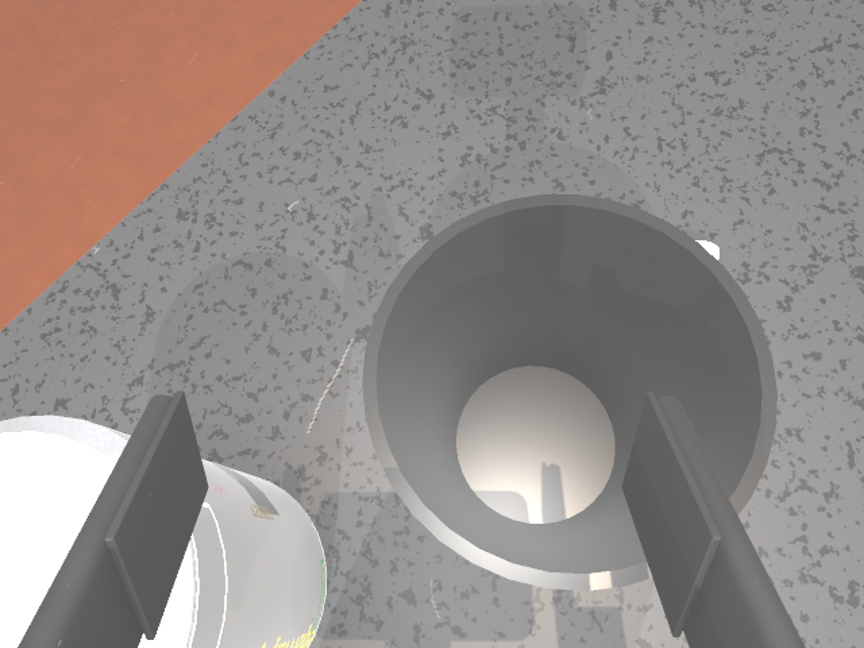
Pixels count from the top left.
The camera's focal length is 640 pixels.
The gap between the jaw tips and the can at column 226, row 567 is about 5.9 cm.
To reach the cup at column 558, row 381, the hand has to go right.
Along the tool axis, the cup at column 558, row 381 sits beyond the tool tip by 10.2 cm.
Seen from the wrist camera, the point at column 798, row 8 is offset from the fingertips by 16.6 cm right.
